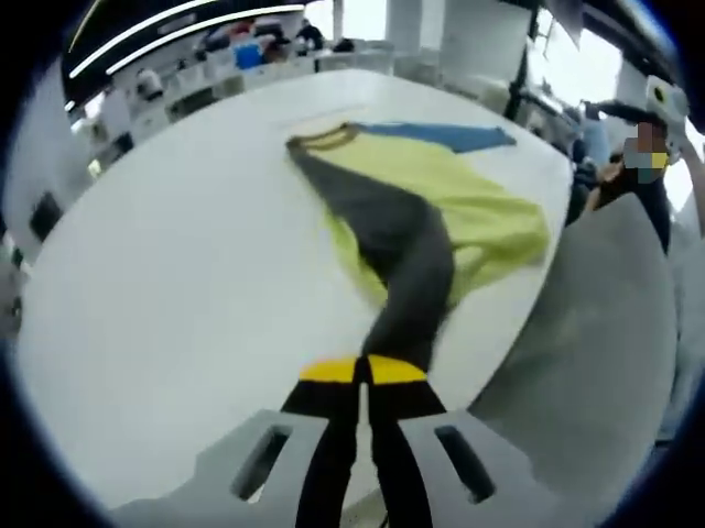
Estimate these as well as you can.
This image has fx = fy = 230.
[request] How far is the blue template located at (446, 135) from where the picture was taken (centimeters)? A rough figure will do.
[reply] 45cm.
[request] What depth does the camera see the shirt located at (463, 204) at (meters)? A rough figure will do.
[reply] 0.28m.
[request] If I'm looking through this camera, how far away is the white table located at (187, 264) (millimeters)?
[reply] 235mm.
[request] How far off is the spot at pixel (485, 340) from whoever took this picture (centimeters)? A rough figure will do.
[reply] 20cm.
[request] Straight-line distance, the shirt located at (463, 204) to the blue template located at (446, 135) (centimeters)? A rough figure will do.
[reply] 27cm.
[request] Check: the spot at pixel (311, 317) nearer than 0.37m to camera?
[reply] Yes.
